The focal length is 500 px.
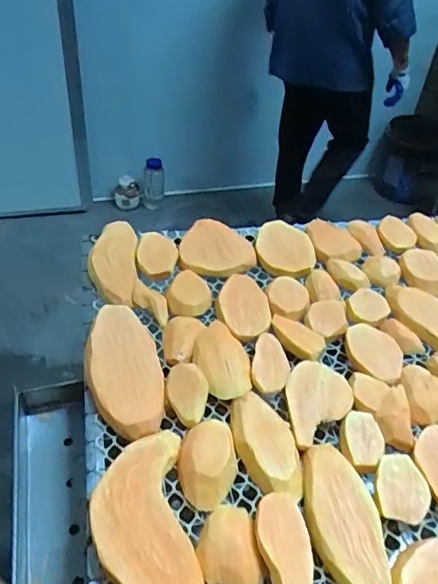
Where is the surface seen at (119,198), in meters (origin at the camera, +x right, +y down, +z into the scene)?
(-0.456, -0.432, 2.280)

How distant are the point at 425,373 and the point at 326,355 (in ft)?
0.418

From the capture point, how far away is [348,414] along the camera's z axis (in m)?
0.583

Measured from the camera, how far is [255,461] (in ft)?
1.717

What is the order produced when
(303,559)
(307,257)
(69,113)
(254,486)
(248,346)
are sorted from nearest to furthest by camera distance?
(303,559) → (254,486) → (248,346) → (307,257) → (69,113)

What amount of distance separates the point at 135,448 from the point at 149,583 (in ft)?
0.419

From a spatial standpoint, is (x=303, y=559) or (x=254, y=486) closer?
(x=303, y=559)

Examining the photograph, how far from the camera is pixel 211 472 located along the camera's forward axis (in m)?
0.504

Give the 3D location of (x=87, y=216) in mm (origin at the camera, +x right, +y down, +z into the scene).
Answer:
(-600, -346, 2271)

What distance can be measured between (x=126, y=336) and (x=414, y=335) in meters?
0.392

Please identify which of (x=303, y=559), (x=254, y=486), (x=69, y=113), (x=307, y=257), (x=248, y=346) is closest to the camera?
(x=303, y=559)

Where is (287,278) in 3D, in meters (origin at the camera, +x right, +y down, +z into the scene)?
(0.103, -0.020, 0.737)

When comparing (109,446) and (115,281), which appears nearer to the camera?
(109,446)

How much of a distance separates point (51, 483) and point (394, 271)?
1.842 feet

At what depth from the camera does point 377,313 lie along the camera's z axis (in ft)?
2.309

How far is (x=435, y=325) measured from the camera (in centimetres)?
69.3

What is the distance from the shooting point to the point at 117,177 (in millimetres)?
2207

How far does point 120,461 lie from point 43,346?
1599mm

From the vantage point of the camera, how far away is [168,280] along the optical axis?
28.24 inches

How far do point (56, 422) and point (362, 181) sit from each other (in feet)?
7.809

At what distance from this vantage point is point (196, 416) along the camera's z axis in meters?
0.556

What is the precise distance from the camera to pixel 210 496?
50.7 centimetres
